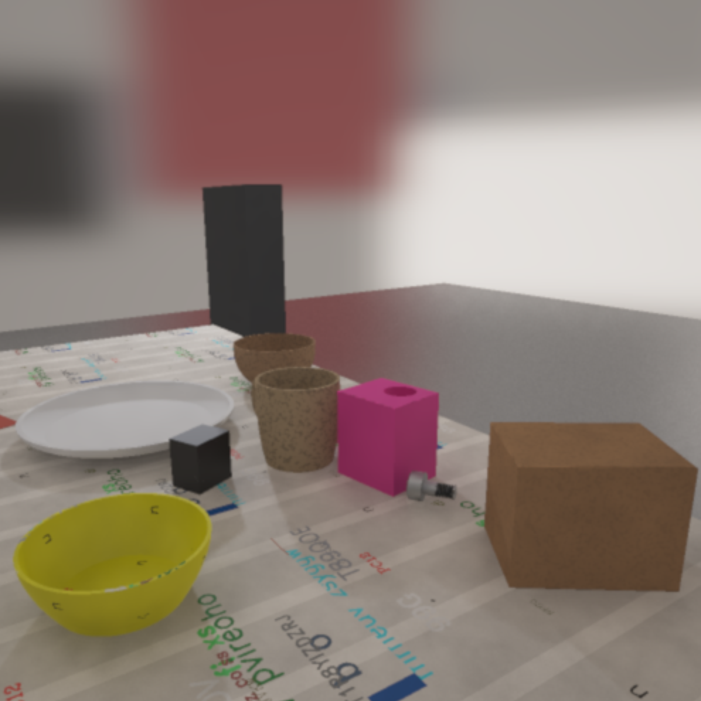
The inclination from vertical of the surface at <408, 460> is 0°.
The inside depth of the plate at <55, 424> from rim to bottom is 1.6 centimetres.
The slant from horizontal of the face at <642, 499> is 90°.
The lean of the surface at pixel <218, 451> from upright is 0°.
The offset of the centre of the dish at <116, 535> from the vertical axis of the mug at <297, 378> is 22.6 centimetres.
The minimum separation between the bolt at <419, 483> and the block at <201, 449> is 15.2 centimetres.
